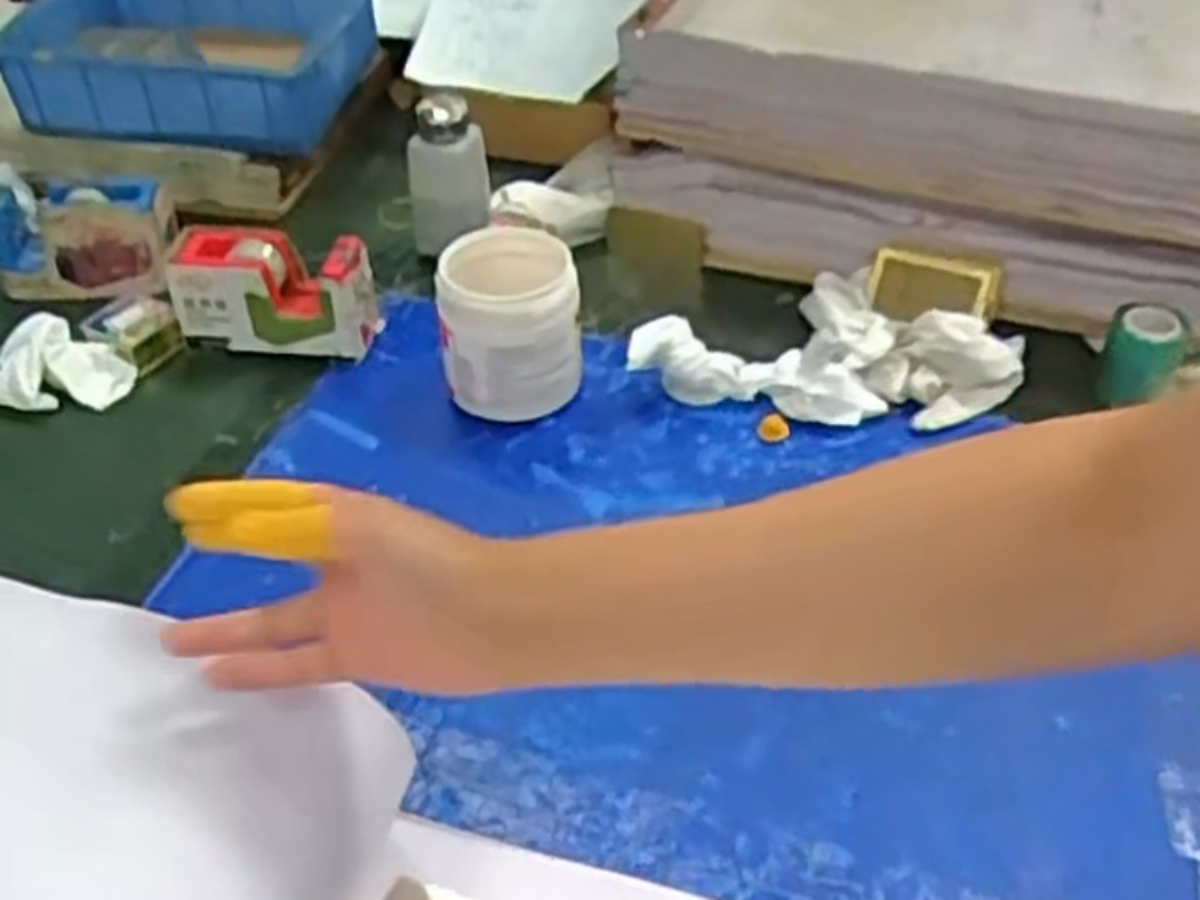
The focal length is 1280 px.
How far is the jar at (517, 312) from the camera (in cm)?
87.9
